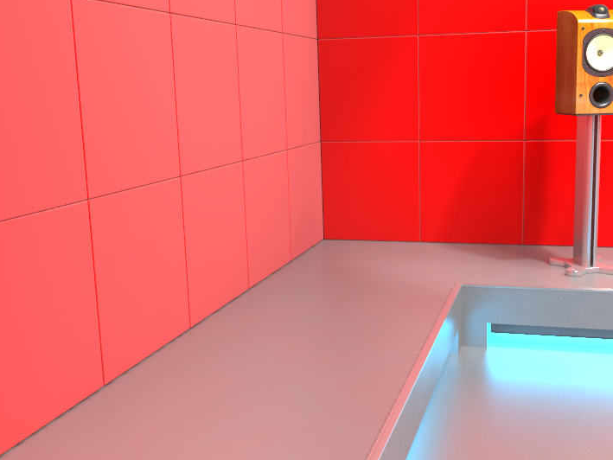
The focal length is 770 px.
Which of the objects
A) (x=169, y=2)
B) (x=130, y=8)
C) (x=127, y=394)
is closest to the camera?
(x=127, y=394)

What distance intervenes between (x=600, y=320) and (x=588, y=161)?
2.09 ft

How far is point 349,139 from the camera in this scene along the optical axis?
3.80 meters

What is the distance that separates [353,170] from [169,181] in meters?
1.58

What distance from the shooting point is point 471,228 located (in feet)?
12.1

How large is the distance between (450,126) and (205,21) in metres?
1.47

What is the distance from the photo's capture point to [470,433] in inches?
88.3

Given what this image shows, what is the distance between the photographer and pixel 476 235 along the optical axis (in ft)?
12.1

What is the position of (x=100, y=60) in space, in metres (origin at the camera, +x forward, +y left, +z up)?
(2.02, 0.53, 0.44)

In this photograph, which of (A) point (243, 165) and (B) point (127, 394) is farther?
(A) point (243, 165)

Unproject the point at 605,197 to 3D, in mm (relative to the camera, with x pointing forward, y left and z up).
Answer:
(3465, -1383, 150)

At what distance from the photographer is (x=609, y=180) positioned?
3.45m

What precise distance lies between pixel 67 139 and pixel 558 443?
1562 mm

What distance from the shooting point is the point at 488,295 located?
115 inches

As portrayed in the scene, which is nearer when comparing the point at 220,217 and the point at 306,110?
the point at 220,217

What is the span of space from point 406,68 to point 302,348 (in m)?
1.82

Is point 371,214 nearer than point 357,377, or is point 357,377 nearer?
point 357,377

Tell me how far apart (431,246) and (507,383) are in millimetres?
1155

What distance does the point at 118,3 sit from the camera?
2.10 meters

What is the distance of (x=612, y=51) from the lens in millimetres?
2868

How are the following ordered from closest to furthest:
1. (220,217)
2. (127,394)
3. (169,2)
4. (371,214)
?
1. (127,394)
2. (169,2)
3. (220,217)
4. (371,214)

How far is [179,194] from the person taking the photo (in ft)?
8.02

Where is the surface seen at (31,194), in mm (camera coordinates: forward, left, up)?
(1776, 619, 81)
